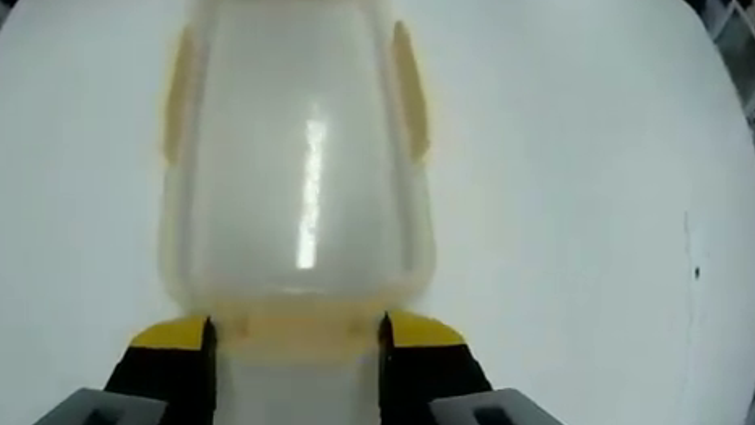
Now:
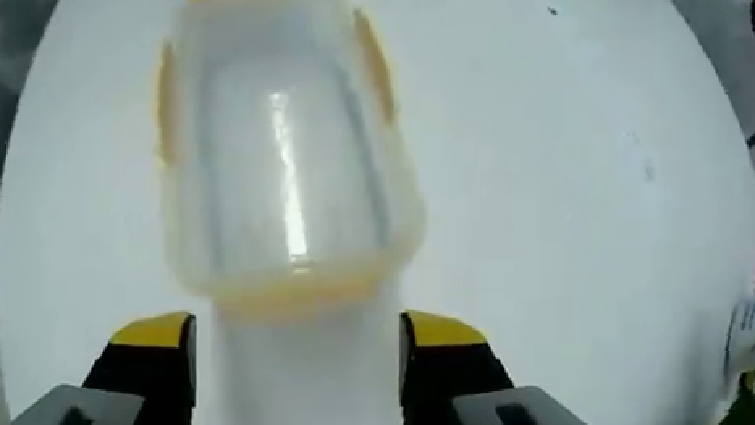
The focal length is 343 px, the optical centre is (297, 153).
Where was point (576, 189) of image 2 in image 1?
out of view
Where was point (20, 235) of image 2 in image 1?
out of view
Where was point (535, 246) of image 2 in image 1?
out of view
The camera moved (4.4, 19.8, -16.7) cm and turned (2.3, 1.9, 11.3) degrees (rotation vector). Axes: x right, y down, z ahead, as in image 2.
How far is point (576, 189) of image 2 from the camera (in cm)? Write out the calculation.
Match in image 1: out of view, so can't triangulate
Estimated depth ≈ 20.4 cm
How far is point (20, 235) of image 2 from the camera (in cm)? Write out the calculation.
Match in image 1: out of view, so can't triangulate
Estimated depth ≈ 20.4 cm
